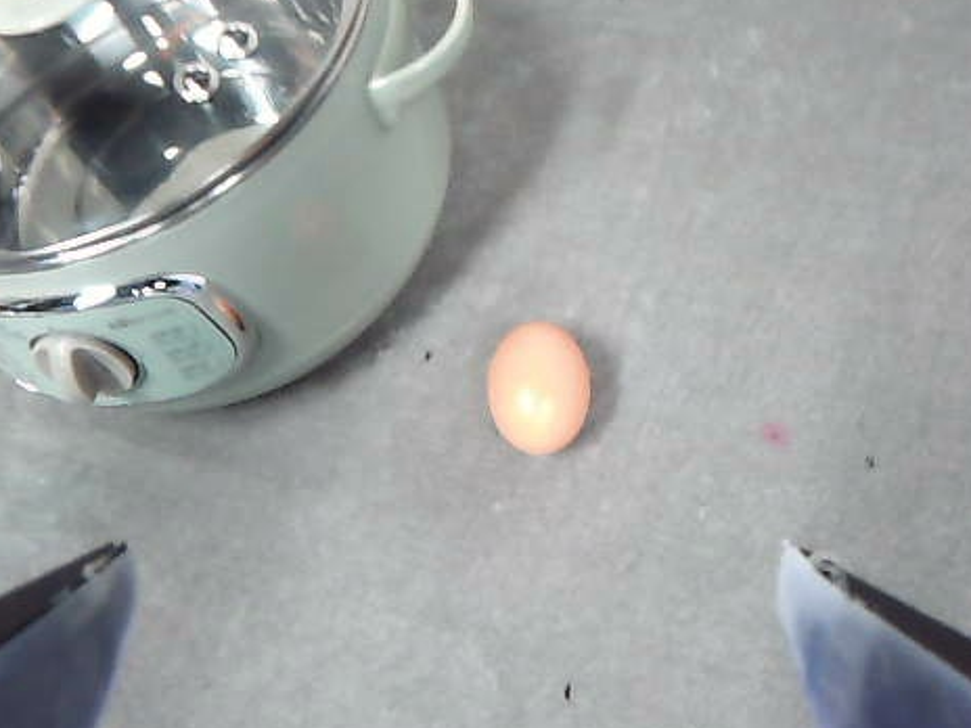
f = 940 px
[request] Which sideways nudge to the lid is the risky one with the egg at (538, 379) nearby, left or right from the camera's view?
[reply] right
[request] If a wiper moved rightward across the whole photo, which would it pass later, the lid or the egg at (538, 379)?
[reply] the egg
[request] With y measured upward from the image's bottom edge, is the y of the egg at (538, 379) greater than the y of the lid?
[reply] no
